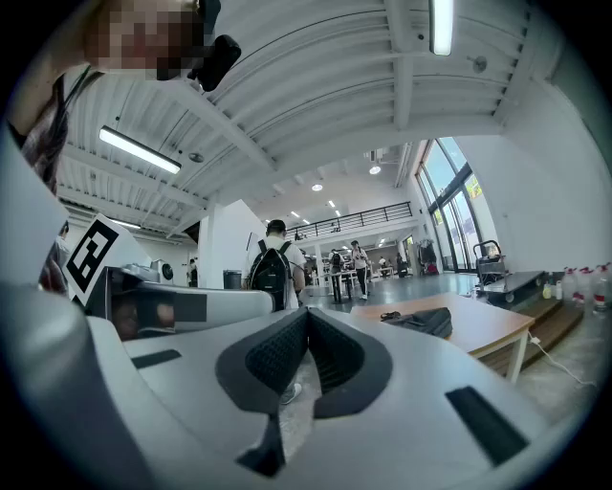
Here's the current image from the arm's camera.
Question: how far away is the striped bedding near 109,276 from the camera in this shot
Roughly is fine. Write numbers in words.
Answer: no striped bedding visible

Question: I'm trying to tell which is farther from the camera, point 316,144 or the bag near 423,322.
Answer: point 316,144

